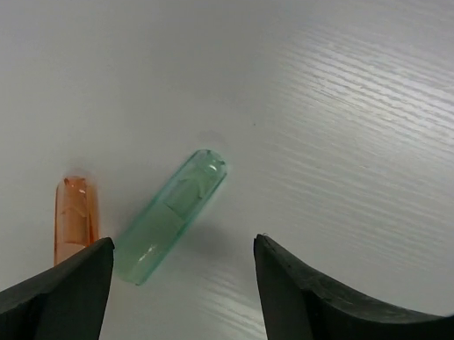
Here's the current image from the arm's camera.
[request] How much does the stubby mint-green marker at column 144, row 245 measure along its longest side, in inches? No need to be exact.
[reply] 4 in
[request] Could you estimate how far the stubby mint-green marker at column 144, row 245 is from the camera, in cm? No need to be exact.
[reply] 19 cm
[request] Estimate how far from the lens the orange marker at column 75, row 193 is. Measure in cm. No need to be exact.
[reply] 20 cm
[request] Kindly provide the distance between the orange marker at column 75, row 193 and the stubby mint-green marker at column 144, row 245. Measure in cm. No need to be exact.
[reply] 5 cm
